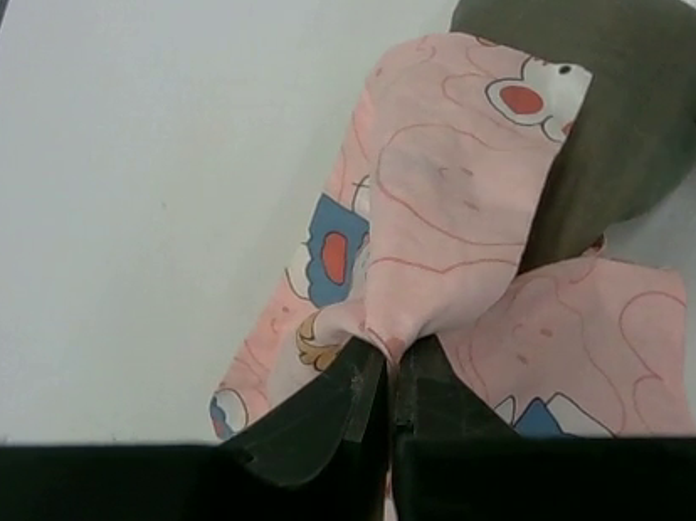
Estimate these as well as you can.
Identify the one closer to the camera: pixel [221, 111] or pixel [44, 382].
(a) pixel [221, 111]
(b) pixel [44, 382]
(a) pixel [221, 111]

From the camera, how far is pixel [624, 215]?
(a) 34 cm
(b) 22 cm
(a) 34 cm

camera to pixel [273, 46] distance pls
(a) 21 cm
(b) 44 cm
(b) 44 cm

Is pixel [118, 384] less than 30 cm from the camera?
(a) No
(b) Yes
(a) No

